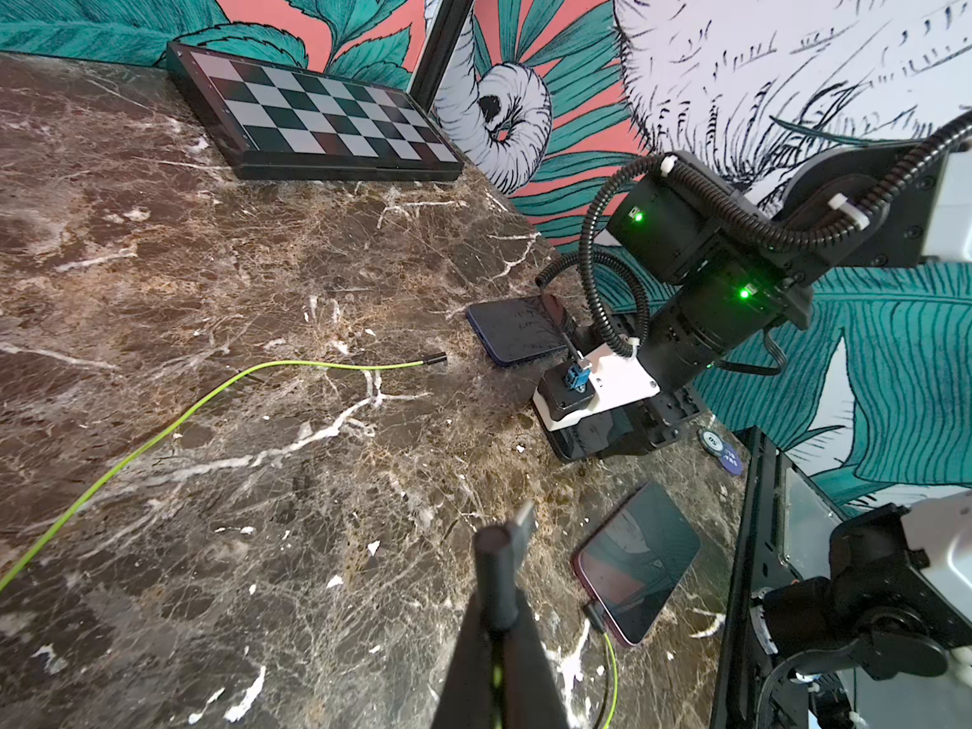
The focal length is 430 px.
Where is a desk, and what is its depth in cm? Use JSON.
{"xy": [227, 264], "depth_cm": 32.3}
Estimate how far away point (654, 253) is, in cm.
29.6
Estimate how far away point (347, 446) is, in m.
0.290
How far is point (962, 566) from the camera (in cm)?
26.9
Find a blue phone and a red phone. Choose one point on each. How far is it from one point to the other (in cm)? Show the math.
Blue phone: pixel (516, 329), depth ≈ 45.7 cm
Red phone: pixel (638, 561), depth ≈ 35.8 cm
Gap in the image plane ≈ 21.4 cm
Depth gap = 45.7 − 35.8 = 9.9 cm
Distance = √(gap in the image plane² + depth gap²) = √(21.4² + 9.9²) = 23.6 cm
